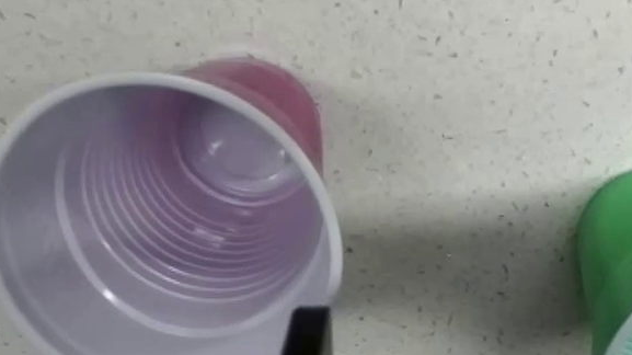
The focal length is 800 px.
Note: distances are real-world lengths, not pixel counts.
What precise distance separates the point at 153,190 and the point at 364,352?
0.12 m

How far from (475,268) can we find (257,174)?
97mm

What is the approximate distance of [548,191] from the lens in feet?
1.03

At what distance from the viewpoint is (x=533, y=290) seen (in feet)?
1.07

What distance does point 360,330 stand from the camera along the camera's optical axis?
13.48 inches

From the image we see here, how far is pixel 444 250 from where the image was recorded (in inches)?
12.87

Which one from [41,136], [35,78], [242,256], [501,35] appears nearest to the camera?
[41,136]

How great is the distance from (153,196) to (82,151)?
46mm

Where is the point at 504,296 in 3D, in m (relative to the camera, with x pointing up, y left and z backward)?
(-0.050, -0.080, -0.330)

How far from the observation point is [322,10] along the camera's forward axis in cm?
30.4

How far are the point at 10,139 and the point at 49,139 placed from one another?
1.6cm

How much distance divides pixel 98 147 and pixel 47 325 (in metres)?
0.06

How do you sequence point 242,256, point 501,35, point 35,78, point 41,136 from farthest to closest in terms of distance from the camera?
point 35,78 > point 501,35 > point 242,256 > point 41,136

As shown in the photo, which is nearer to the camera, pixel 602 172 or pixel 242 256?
pixel 242 256

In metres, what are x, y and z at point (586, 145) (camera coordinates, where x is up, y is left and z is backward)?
(0.013, -0.105, -0.307)

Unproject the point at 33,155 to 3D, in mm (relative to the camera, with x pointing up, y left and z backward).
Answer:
(5, 72, -216)

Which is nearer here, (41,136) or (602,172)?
(41,136)

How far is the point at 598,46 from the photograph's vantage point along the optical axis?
295 millimetres

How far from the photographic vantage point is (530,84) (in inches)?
11.91

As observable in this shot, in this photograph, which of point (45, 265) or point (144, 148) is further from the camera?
point (144, 148)

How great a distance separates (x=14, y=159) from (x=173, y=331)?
63mm

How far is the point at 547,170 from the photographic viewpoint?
31.2 centimetres

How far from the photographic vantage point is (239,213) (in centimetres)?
31.2
